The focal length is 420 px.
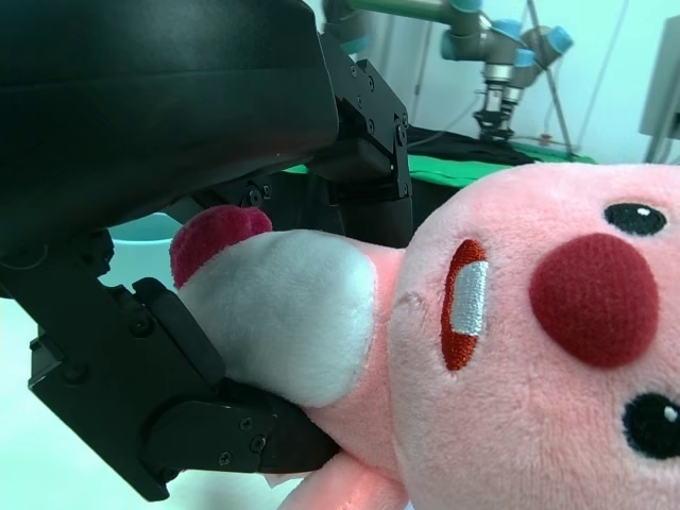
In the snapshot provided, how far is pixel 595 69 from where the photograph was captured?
68.92 inches

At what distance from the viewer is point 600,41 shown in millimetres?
1709

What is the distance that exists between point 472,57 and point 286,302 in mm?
1124

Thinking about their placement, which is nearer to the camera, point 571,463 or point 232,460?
point 571,463

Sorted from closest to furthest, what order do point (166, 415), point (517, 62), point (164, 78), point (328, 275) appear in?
point (164, 78)
point (166, 415)
point (328, 275)
point (517, 62)

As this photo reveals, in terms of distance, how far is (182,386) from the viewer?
8.6cm

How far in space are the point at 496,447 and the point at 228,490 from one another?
208mm

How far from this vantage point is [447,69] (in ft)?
5.855

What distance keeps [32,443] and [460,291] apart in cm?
27.4

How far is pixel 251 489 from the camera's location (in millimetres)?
238

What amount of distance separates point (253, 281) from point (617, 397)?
80 millimetres

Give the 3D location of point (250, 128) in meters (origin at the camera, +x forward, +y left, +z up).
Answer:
(0.072, 0.016, 0.022)

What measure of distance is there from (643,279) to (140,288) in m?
0.094

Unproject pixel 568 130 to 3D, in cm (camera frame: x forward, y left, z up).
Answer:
(184.7, -98.5, 55.3)

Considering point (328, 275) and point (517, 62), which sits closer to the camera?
point (328, 275)

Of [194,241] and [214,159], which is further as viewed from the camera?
[194,241]

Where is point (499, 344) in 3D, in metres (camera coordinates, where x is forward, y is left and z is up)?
(0.081, -0.030, -0.017)

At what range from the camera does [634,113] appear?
1.773 metres

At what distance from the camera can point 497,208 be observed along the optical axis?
0.093m

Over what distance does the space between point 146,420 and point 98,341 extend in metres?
0.019

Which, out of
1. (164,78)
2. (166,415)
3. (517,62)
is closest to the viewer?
(164,78)

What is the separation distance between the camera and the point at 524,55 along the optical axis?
1.128 meters

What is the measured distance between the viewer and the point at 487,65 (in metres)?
1.058
